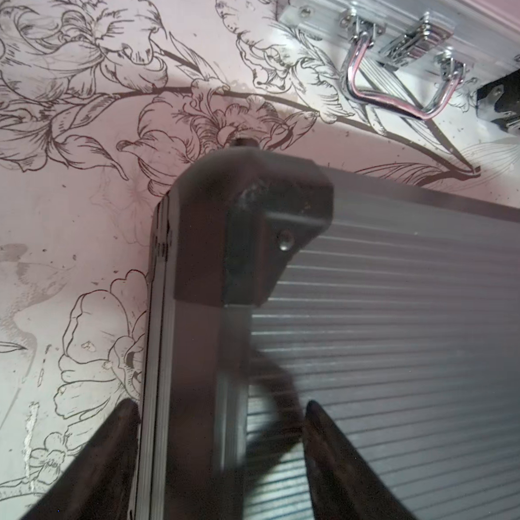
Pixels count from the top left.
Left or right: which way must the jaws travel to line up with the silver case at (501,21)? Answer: Right
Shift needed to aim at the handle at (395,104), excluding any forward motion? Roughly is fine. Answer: 14 cm right, then 8 cm up
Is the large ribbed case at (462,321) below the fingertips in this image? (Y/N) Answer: N
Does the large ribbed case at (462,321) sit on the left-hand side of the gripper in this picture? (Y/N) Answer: N
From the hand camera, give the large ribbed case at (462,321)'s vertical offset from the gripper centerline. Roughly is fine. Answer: 1 cm up
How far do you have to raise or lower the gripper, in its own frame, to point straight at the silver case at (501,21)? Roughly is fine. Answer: 13 cm up
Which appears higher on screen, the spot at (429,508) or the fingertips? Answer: The fingertips
